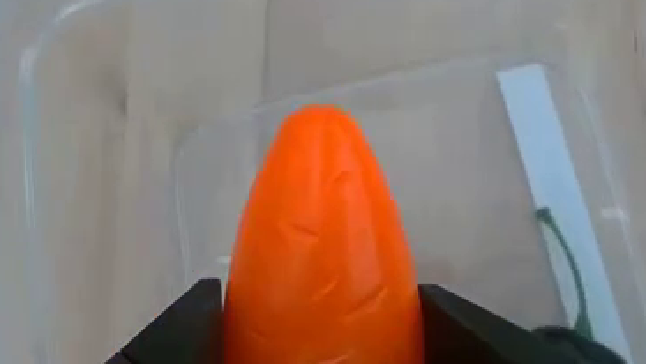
Estimate depth: the tupperware at pixel (18, 101). Give it in cm. Roughly is fine.
Answer:
19 cm
Estimate depth: the carrot at pixel (320, 304). Give it in cm. Roughly is fine.
Answer:
9 cm
Estimate depth: the point at (330, 182). Give it in cm. Roughly is fine.
Answer:
10 cm
Estimate depth: the point at (179, 218). Give it in cm. Roughly is fine.
Answer:
17 cm
Estimate depth: the point at (613, 246). Give it in cm. Roughly is fine.
Answer:
16 cm
